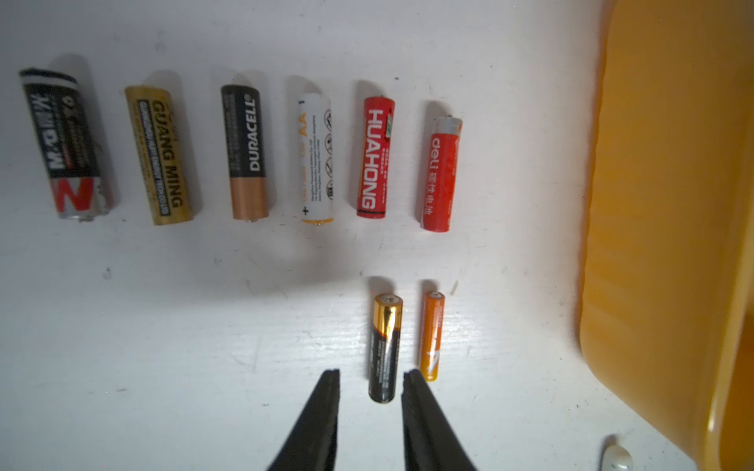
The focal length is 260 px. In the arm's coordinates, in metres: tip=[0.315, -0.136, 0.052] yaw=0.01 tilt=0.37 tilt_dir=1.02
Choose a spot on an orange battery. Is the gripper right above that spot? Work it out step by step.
Orange battery: pixel (433, 298)
Spot straight below the gripper: (357, 324)
Gap right in the picture ≈ 0.036 m
Gap up in the picture ≈ 0.014 m
Picture right, in the arm's axes = (cos(yaw), sin(yaw)) = (cos(0.01), sin(0.01)) = (1.000, 0.010)
Picture up, in the arm's axes = (-sin(yaw), cos(yaw)) = (-0.010, 1.000)
Move = gap right × picture right + gap up × picture up = 0.036 × (1.000, 0.010) + 0.014 × (-0.010, 1.000) = (0.036, 0.014) m
Goal = tip + move = (0.315, -0.136) + (0.036, 0.014) = (0.351, -0.122) m
Distance to move = √(0.036² + 0.014²) = 0.039 m
Lined up (within 0.02 m)? 0.039 ≥ 0.02, so no
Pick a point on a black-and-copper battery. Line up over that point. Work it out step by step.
Black-and-copper battery: pixel (388, 305)
Spot straight below the gripper: (357, 324)
Gap right in the picture ≈ 0.013 m
Gap up in the picture ≈ 0.014 m
Picture right, in the arm's axes = (cos(yaw), sin(yaw)) = (cos(0.01), sin(0.01)) = (1.000, 0.010)
Picture up, in the arm's axes = (-sin(yaw), cos(yaw)) = (-0.010, 1.000)
Move = gap right × picture right + gap up × picture up = 0.013 × (1.000, 0.010) + 0.014 × (-0.010, 1.000) = (0.013, 0.014) m
Goal = tip + move = (0.315, -0.136) + (0.013, 0.014) = (0.328, -0.122) m
Distance to move = √(0.013² + 0.014²) = 0.019 m
Already lined up (within 0.02 m)? 0.019 < 0.02, so yes
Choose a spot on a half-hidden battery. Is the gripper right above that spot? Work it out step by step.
Half-hidden battery: pixel (150, 105)
Spot straight below the gripper: (357, 324)
Gap right in the picture ≈ -0.075 m
Gap up in the picture ≈ 0.093 m
Picture right, in the arm's axes = (cos(yaw), sin(yaw)) = (cos(0.01), sin(0.01)) = (1.000, 0.010)
Picture up, in the arm's axes = (-sin(yaw), cos(yaw)) = (-0.010, 1.000)
Move = gap right × picture right + gap up × picture up = -0.075 × (1.000, 0.010) + 0.093 × (-0.010, 1.000) = (-0.076, 0.092) m
Goal = tip + move = (0.315, -0.136) + (-0.076, 0.092) = (0.239, -0.044) m
Distance to move = √((-0.076)² + 0.092²) = 0.119 m
Lined up (within 0.02 m)? 0.119 ≥ 0.02, so no
